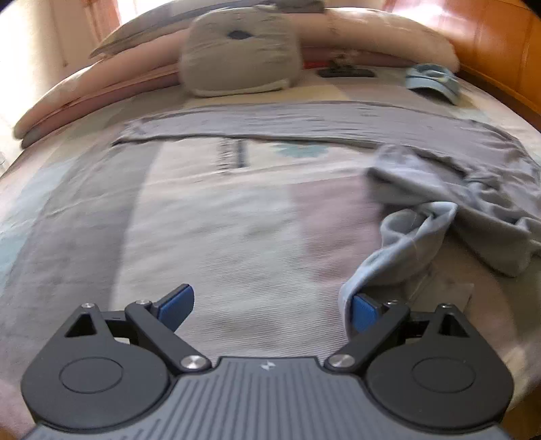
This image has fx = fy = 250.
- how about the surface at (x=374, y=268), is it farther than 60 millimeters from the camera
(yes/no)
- yes
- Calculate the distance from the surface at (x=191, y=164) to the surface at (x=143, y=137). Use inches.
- They're about 6.7 inches apart.
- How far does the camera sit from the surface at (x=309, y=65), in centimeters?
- Around 65.8 centimeters.
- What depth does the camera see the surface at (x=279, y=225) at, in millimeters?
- The surface at (x=279, y=225) sits about 226 millimeters away.
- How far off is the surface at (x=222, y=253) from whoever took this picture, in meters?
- Estimated at 0.211 meters.
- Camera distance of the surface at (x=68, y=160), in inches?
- It's roughly 16.5 inches from the lens.
